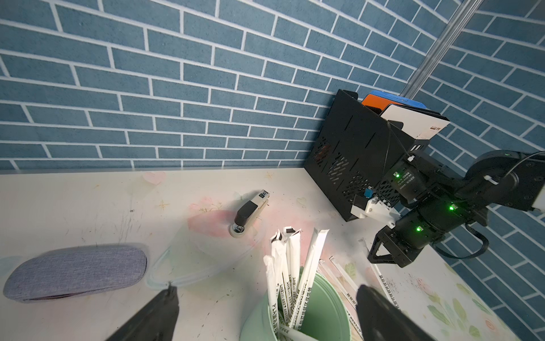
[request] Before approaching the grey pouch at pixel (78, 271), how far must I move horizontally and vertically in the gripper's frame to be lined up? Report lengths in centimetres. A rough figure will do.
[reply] left: 28cm and down: 15cm
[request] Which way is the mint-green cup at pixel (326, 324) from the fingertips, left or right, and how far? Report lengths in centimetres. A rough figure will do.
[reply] right: 8cm
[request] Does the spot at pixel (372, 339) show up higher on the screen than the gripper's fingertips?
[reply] no
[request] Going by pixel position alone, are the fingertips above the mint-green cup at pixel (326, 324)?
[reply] yes
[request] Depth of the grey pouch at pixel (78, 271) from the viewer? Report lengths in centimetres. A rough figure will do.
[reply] 29cm
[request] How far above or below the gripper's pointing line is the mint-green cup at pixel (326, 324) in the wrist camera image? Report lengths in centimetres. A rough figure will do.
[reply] down: 17cm
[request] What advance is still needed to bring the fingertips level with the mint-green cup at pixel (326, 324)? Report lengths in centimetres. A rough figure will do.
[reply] 8cm
